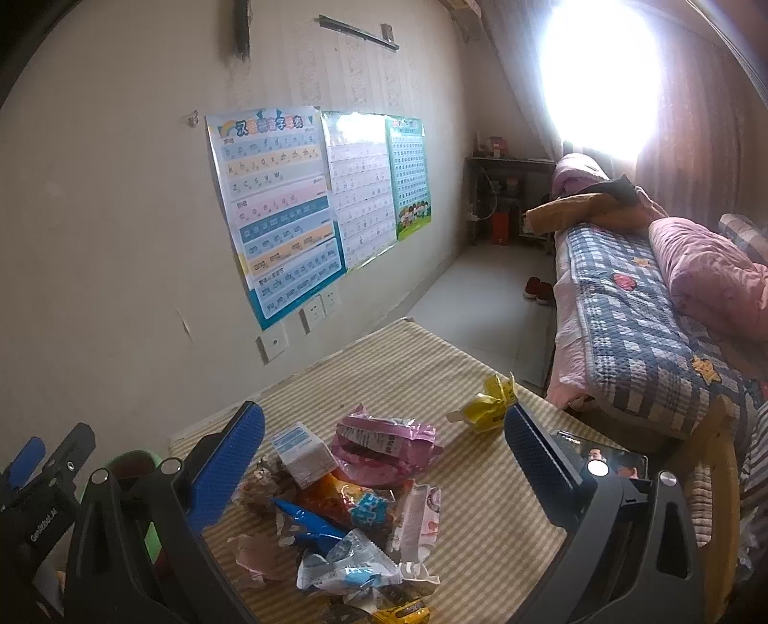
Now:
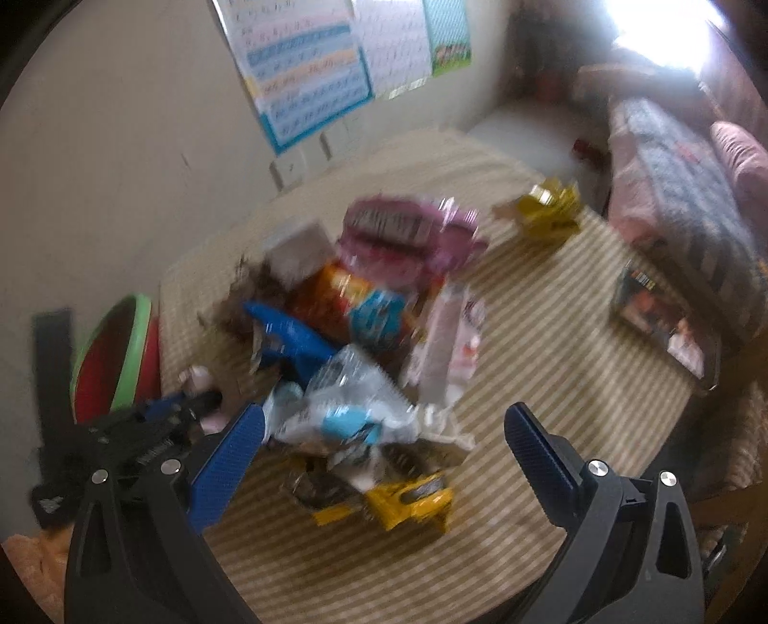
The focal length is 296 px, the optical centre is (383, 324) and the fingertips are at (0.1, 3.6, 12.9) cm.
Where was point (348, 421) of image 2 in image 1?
[361, 575]
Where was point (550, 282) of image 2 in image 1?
[493, 462]
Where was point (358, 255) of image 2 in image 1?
[349, 462]
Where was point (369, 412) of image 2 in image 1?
[371, 569]
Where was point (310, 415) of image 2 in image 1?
[337, 574]
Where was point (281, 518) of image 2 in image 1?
out of view
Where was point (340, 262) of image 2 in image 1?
[337, 469]
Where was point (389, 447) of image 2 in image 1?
[384, 588]
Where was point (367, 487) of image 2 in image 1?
[373, 611]
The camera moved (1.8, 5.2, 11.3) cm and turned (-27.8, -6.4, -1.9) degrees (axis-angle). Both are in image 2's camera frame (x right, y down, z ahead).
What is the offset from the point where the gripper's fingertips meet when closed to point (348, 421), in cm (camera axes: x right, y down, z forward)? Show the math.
Match in image 1: (361, 575)
Lens distortion: too large to triangulate
Estimated depth ~ 13.9 cm
Right of the camera ~ -1.7 cm
Down from the camera ~ 4.8 cm
From the fingertips = (right, down, depth) - fingertips = (-1.7, 4.8, 13.9) - (0.1, 3.6, 12.9) = (-1.8, 1.2, 1.0) cm
Between the fingers? maybe
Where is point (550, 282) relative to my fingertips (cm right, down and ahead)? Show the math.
Match in image 1: (493, 462)
Lens distortion: too large to triangulate
Estimated depth ~ 24.7 cm
Right of the camera ~ 15.9 cm
Down from the camera ~ -4.0 cm
From the fingertips = (right, down, depth) - fingertips = (15.9, -4.0, 24.7) - (0.1, 3.6, 12.9) = (15.8, -7.6, 11.8) cm
Between the fingers? no
